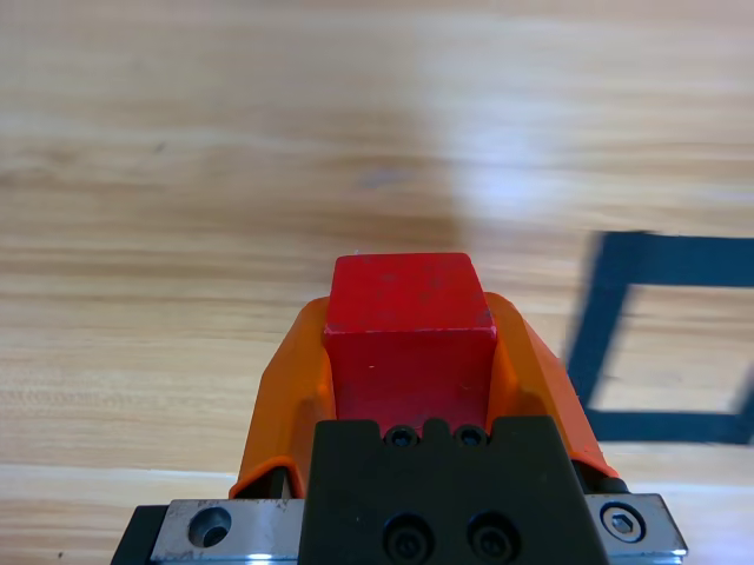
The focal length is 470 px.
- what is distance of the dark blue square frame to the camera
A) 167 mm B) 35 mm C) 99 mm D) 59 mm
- A
